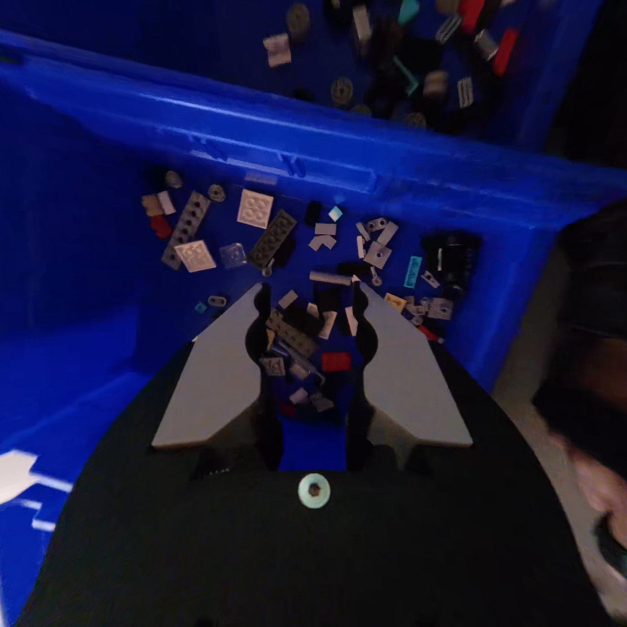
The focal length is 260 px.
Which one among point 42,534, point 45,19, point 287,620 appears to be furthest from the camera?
point 42,534

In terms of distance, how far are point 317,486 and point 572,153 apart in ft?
0.790

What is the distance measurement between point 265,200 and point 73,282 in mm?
142

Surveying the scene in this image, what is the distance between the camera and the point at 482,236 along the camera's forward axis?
184mm

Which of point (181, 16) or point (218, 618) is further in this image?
point (181, 16)

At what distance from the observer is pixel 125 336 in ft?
0.746

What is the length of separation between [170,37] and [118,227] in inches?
5.59

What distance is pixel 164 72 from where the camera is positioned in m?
0.105

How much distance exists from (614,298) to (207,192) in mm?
274

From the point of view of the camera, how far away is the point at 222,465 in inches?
2.65

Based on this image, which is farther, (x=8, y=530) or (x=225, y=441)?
(x=8, y=530)

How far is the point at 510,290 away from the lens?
152mm

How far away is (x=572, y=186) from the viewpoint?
10.1 cm

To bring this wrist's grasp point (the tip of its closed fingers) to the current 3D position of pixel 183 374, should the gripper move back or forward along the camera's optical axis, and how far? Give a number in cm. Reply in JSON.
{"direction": "back", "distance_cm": 7.2}

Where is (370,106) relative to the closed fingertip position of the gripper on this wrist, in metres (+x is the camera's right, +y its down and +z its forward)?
(0.040, -0.128, 0.031)

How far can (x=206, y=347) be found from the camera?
9.0 centimetres

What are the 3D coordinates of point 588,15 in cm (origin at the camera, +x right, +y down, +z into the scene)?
(13.1, -14.2, 12.5)

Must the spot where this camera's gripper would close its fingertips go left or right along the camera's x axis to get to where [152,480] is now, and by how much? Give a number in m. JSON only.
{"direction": "left", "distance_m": 0.034}

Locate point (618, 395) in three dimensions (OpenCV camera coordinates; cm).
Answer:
(17.0, 4.6, 14.6)

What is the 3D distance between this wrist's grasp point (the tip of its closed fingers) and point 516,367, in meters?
0.182

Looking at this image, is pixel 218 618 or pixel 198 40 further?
pixel 198 40

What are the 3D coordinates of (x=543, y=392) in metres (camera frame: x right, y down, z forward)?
(0.164, 0.056, 0.188)

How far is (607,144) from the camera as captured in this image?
0.146 m

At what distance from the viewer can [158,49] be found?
0.192m

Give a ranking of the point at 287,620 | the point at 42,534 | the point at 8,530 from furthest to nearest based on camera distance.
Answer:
1. the point at 42,534
2. the point at 8,530
3. the point at 287,620

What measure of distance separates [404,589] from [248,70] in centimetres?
26.9

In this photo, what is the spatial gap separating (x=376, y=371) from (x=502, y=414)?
34 mm
